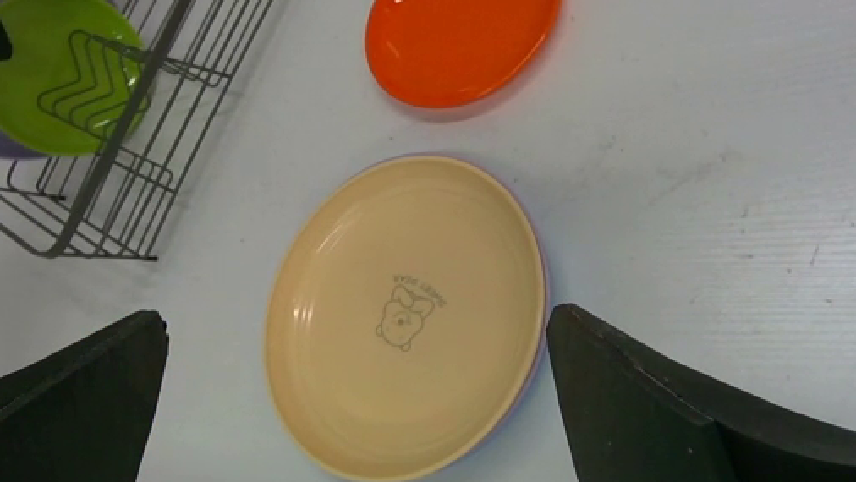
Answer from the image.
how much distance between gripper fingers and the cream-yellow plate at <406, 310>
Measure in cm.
It measures 27.0 cm.

